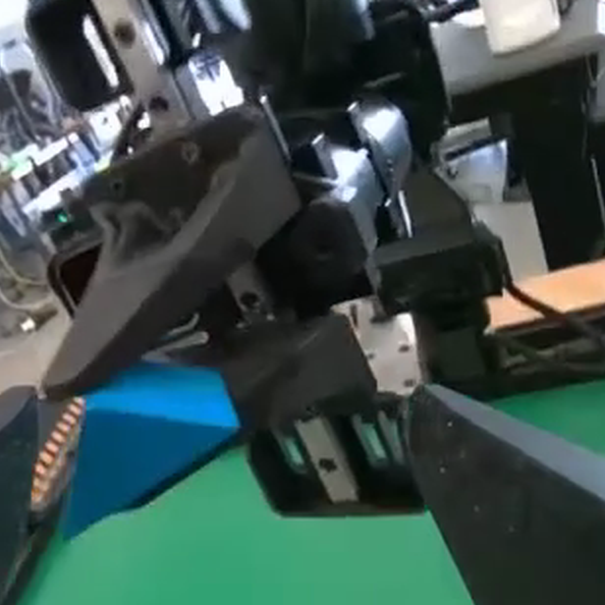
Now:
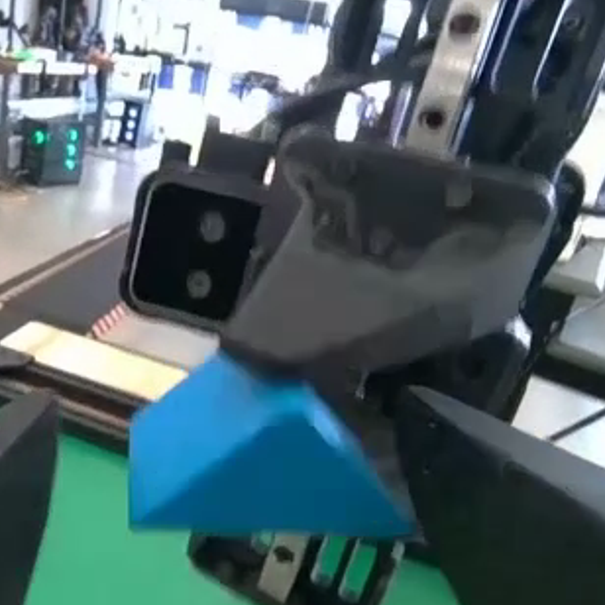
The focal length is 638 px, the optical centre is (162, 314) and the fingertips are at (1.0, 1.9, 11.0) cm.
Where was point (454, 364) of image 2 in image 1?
[311, 248]
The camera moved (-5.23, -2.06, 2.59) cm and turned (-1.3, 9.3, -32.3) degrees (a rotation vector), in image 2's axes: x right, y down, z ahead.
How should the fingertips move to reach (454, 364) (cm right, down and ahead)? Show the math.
Same point in image 1: (311, 248)
Lens distortion: small
With the camera's turn undone = (311, 248) rotated by (1.3, -9.3, 32.3) degrees = (226, 296)
Disparity in x = 226 - 454 = -228 px
Pixels from centre = 226 - 162 = 64 px
Depth = (focal length * move right - pixels from centre * move ahead) / disparity = (638 * (-5.23) - 64 * 2.59) / (-228) = (-3336.74 - 165.76) / (-228) = -3502.5 / (-228) = 15.4 cm
Right of the camera = (x - centre x) * depth / focal length = (454 - 162) * 15.4 / 638 = 7.0 cm
Down from the camera = (y - centre y) * depth / focal length = (364 - 314) * 15.4 / 638 = 1.2 cm
From the fingertips = (right, down, depth) - fingertips = (7.0, 1.2, 15.4) - (1.0, 1.9, 11.0) = (6.0, -0.7, 4.4) cm
If I closed now, would that point be between the fingertips? no
